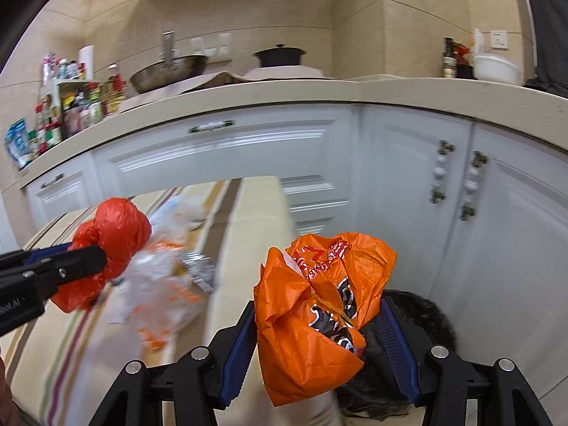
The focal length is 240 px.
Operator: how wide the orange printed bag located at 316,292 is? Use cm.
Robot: 4.5
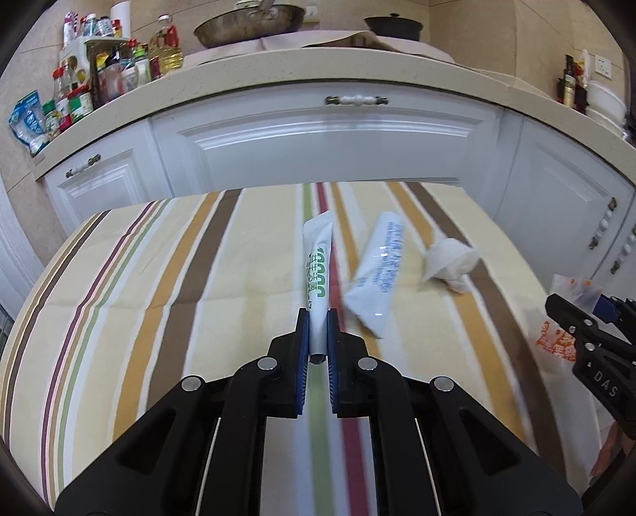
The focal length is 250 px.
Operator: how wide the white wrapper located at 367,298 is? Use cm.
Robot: 3.3
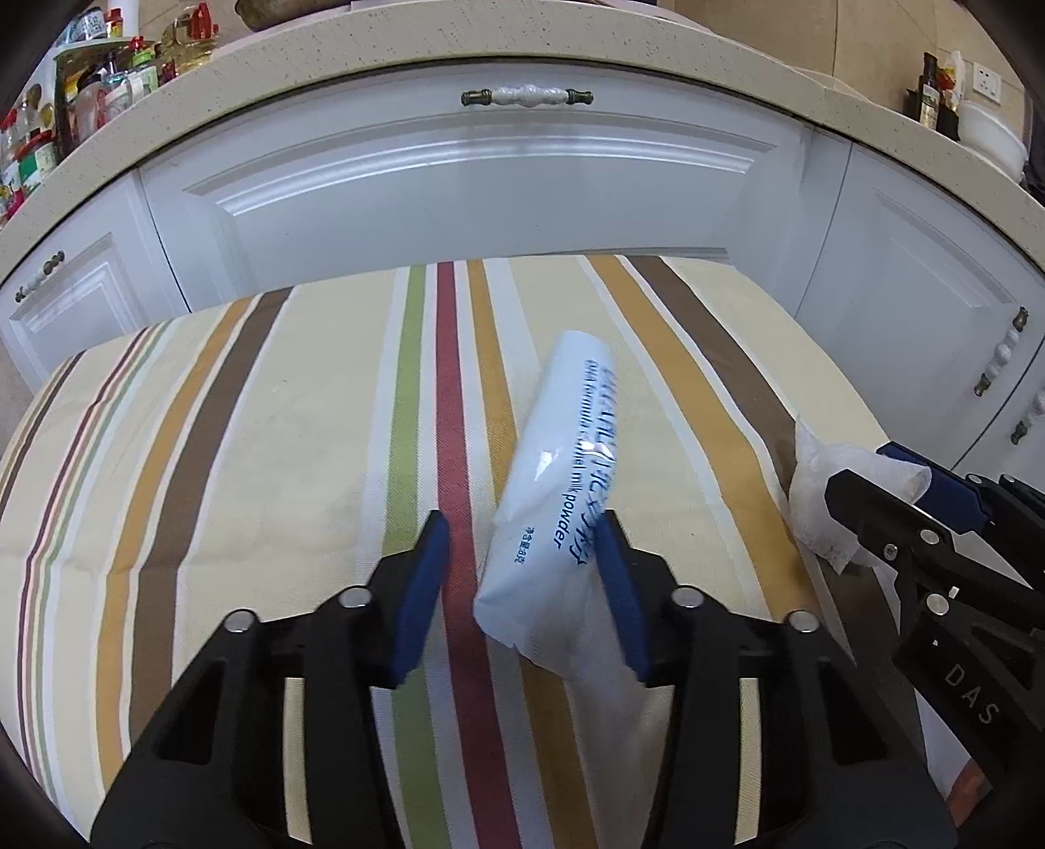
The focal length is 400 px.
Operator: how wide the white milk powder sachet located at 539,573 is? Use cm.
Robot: 3.2
